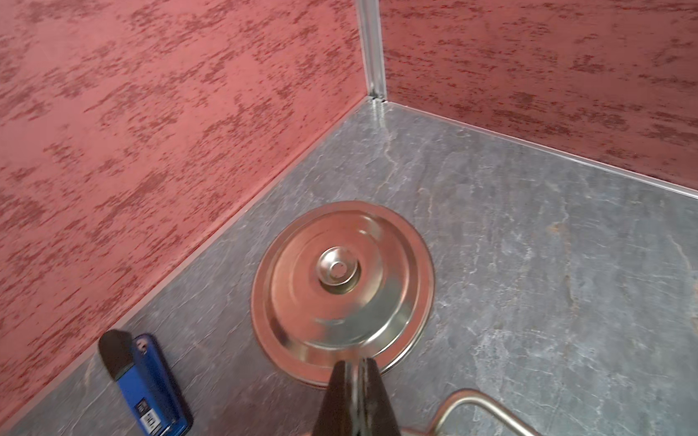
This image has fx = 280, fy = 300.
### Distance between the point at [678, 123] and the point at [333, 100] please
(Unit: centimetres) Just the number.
58.5

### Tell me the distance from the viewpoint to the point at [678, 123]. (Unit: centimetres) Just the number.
39.6

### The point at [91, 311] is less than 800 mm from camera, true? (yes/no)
yes

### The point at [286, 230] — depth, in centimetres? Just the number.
47.4

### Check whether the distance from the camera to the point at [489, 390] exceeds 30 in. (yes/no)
no

